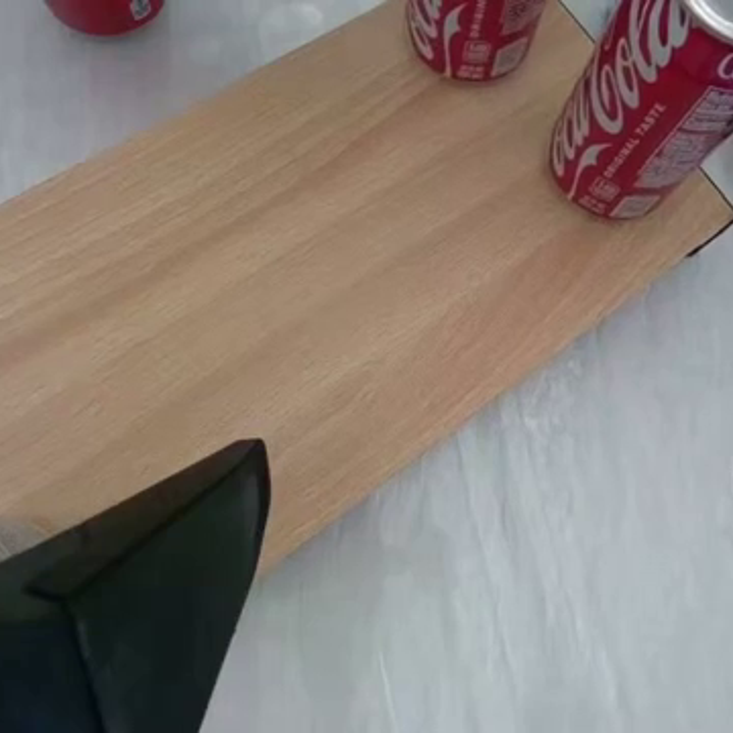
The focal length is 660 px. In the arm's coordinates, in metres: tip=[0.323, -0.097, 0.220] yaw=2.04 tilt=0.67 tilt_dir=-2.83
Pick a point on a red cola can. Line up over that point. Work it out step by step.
Red cola can: pixel (695, 58)
Going straight down, the gripper lands at: (398, 540)
Offset right in the image ≈ 0.084 m
Offset up in the image ≈ 0.152 m
Image right, in the arm's axes = (cos(yaw), sin(yaw)) = (cos(2.04), sin(2.04)) = (-0.452, 0.892)
Image up, in the arm's axes = (-sin(yaw), cos(yaw)) = (-0.892, -0.452)
Move = offset right · image right + offset up · image up = 0.084 · (-0.452, 0.892) + 0.152 · (-0.892, -0.452) = (-0.174, 0.006) m
Goal = tip + move = (0.323, -0.097) + (-0.174, 0.006) = (0.149, -0.091) m
Distance to move = √((-0.174)² + 0.006²) = 0.174 m
Lined up before moving (within 0.02 m)? 0.174 ≥ 0.02, so no
